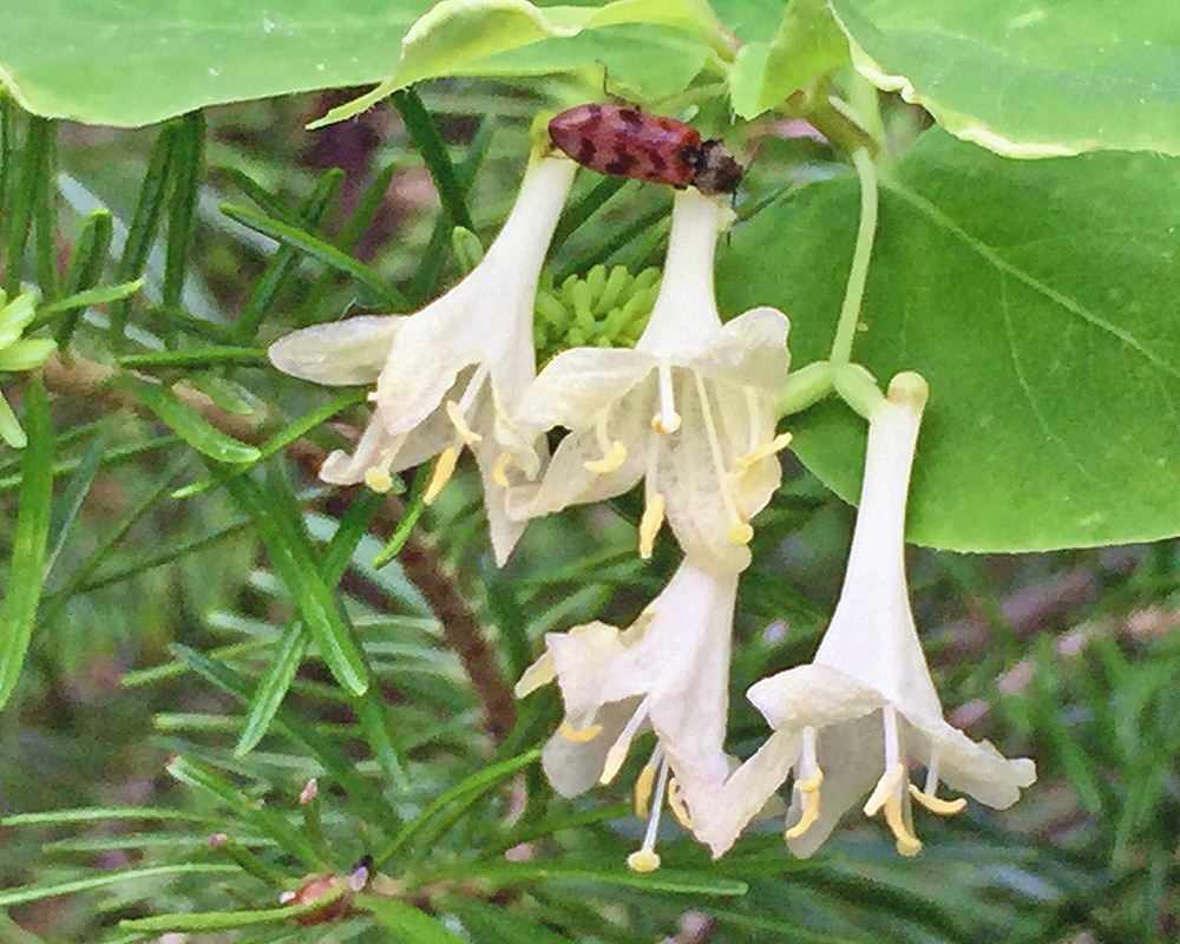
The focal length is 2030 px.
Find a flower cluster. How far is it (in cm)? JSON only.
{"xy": [707, 510], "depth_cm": 8.4}
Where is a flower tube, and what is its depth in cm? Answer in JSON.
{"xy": [864, 688], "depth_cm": 7.8}
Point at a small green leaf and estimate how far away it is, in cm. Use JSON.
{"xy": [303, 582], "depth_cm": 8.7}
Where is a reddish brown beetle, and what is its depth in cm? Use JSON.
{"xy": [643, 146], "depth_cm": 8.1}
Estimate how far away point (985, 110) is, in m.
0.07
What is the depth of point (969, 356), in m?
0.08
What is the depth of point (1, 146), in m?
0.09
